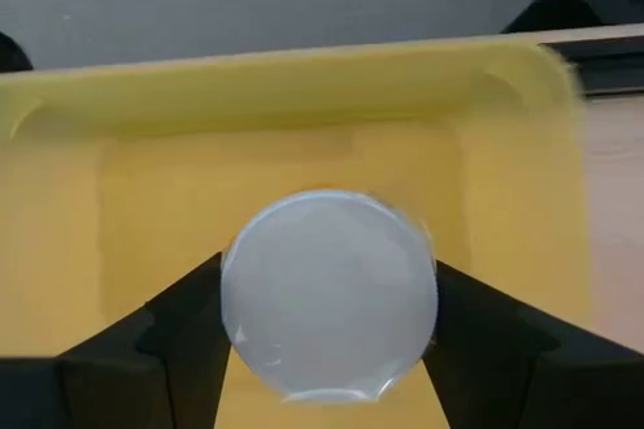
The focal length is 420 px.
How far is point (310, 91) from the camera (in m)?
0.14
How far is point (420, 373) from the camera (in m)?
0.18
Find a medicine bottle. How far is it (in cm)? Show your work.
Pixel: (329, 291)
Opposite edges: (221, 296), (436, 296)
Apparent size = 436 - 221 = 215 px
Actual size: about 4.3 cm
Depth = focal length * actual size / apparent size = 420 * 4.3 / 215 = 8.4 cm
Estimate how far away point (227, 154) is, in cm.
18.5
